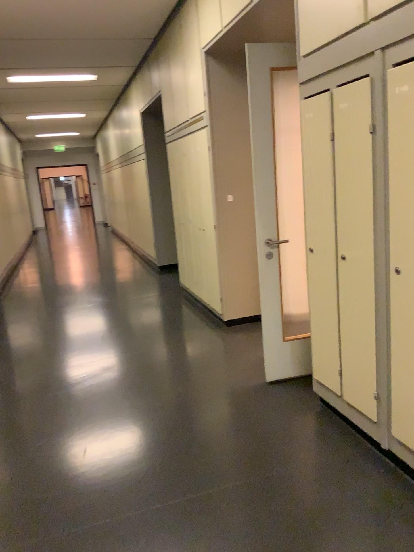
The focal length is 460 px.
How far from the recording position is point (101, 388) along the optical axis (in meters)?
3.25

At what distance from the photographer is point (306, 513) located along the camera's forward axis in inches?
76.0

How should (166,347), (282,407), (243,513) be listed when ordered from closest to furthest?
(243,513), (282,407), (166,347)

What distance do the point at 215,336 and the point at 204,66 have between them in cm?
230

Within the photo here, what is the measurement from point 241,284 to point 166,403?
1.64 m

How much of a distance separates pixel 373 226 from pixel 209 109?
7.60 feet

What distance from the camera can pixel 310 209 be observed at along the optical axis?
8.09 feet

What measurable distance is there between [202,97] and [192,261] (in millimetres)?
1695

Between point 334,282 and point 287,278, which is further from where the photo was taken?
point 287,278

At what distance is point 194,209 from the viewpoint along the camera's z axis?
4449 millimetres

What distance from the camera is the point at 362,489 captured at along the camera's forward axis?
2039 mm

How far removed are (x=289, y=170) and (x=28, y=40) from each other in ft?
11.4

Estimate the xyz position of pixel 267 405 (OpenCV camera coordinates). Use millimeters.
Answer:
(380, 839, 2836)

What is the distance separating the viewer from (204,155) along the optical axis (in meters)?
4.00

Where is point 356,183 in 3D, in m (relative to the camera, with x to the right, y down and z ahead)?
(0.69, -0.40, 2.10)

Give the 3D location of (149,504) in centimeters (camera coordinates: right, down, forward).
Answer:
(-26, 105, 205)

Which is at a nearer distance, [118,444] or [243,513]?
[243,513]

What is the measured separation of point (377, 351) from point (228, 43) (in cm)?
270

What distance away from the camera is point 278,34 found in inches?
133

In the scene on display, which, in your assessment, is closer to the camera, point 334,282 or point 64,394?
point 334,282

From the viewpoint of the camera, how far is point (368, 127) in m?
1.90

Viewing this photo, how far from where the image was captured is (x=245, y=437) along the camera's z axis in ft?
8.23

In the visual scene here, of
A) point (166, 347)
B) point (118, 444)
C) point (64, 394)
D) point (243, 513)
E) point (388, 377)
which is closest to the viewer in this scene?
point (243, 513)
